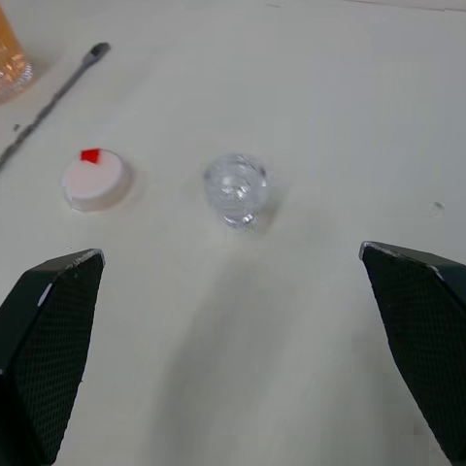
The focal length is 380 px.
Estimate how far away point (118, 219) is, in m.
0.201
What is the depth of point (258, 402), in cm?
13.8
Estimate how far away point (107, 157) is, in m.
0.218
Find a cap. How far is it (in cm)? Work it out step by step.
Position in the image: (92, 181)
Edges: (73, 208), (117, 155)
Apparent size = sqrt((117 - 73)^2 + (208 - 155)^2) = 69 px
Real size ≈ 3.9 cm
Distance = focal length * real size / apparent size = 380 * 3.9 / 69 = 21.5 cm
